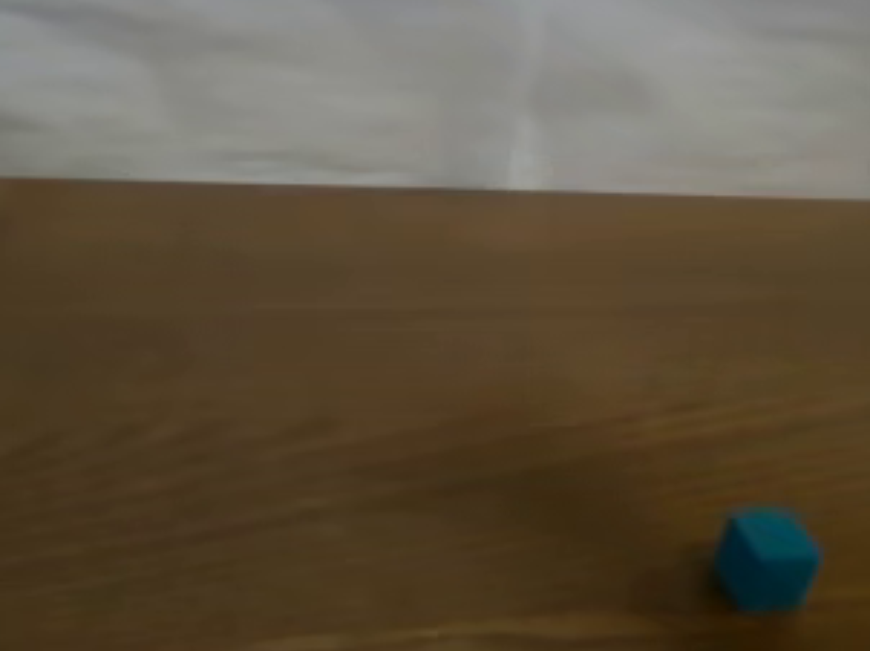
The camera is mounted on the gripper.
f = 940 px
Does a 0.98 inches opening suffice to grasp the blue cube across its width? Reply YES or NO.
NO
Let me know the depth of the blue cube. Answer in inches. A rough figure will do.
About 14 inches
